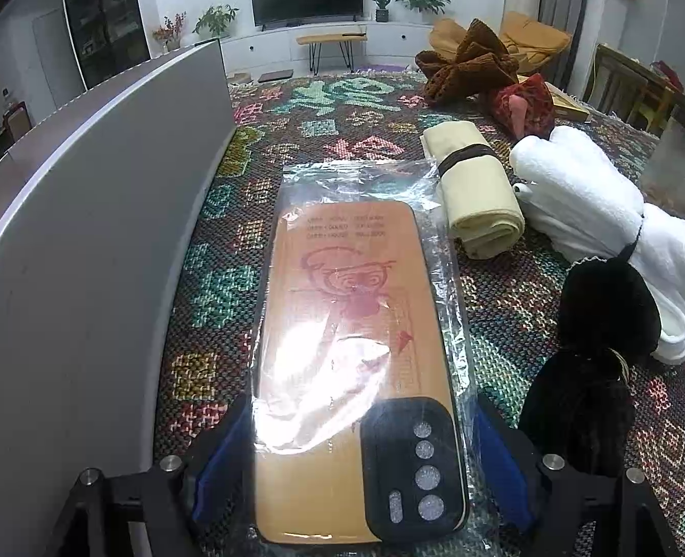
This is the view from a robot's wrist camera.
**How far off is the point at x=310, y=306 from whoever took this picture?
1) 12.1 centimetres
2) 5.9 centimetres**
1)

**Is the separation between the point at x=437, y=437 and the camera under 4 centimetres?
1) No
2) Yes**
1)

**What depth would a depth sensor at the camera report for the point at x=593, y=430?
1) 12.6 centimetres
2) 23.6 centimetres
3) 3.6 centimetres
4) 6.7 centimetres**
4)

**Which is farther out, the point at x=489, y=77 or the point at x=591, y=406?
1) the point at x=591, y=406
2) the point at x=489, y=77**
2)

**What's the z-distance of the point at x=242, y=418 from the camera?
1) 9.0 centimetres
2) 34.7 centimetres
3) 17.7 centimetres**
1)

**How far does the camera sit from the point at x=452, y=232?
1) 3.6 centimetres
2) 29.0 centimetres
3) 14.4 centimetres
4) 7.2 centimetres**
3)

